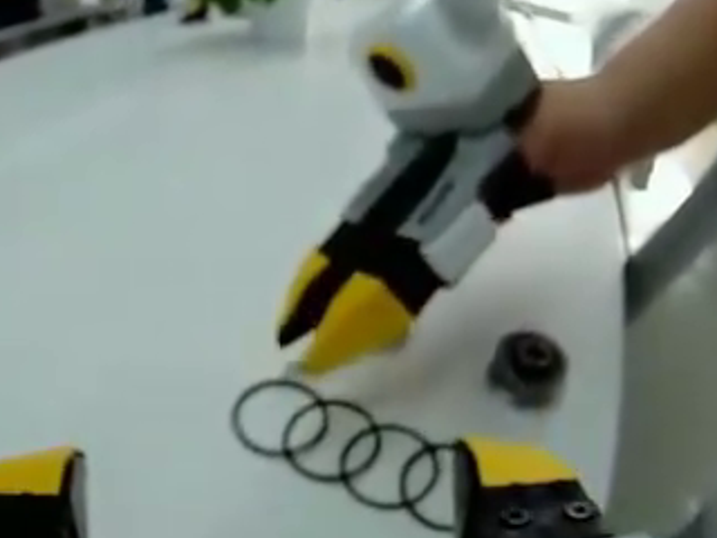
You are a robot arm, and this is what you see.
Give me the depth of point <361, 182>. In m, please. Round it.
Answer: It's roughly 0.40 meters from the lens.
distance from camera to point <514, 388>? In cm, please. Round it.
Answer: The camera is 23 centimeters from point <514, 388>.
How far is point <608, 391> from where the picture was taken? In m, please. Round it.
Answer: Estimated at 0.24 meters.
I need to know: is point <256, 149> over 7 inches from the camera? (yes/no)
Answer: yes
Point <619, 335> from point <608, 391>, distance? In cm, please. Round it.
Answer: My estimate is 5 centimeters.
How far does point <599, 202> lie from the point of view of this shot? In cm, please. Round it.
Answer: I'd estimate 42 centimeters.
